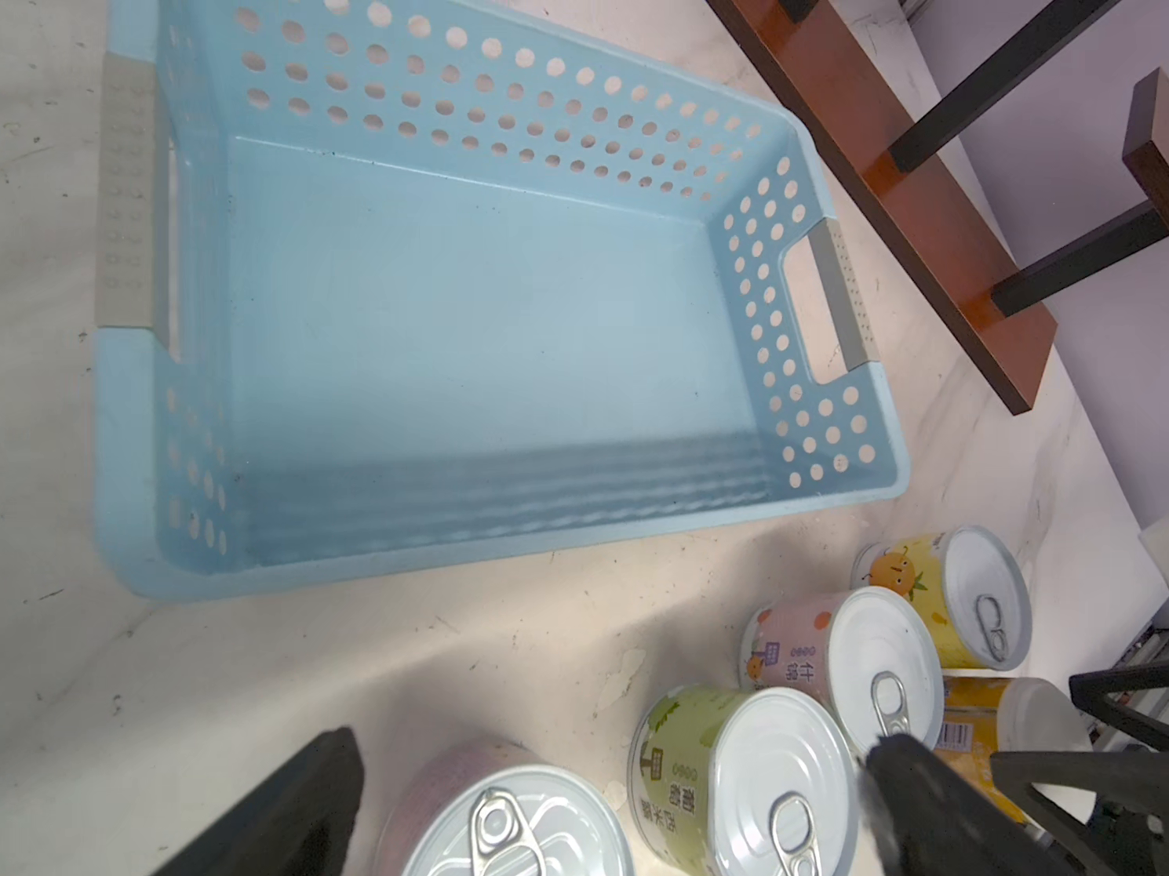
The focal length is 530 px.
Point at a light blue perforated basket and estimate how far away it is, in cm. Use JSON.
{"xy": [447, 341], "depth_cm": 25.5}
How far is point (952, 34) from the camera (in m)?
0.616
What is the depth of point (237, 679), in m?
0.188
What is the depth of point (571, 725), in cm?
23.5
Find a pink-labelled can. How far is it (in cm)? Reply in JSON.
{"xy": [845, 645], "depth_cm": 23.9}
